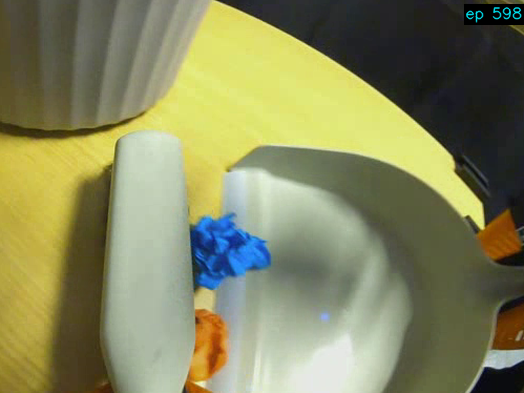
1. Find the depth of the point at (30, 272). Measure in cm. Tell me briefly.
The depth is 14.9 cm.
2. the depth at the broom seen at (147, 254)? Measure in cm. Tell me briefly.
Looks like 12.7 cm.
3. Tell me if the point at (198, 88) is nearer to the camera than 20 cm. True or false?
false
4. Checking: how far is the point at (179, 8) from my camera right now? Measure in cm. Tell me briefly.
Approximately 17.1 cm.
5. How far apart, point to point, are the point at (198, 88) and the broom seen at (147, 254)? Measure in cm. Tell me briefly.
Estimated: 23.8 cm.
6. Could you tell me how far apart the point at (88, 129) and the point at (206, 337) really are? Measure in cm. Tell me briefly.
Best guess: 18.9 cm.
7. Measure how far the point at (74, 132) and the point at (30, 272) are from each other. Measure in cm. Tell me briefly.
It comes to 12.7 cm.
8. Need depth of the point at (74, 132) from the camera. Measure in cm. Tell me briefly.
About 21.8 cm from the camera.
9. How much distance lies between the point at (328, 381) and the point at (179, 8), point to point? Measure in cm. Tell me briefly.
~28.4 cm
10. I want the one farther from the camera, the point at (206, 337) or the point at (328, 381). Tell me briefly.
The point at (328, 381) lies farther out.
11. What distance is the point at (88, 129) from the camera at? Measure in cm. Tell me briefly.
About 22.6 cm from the camera.
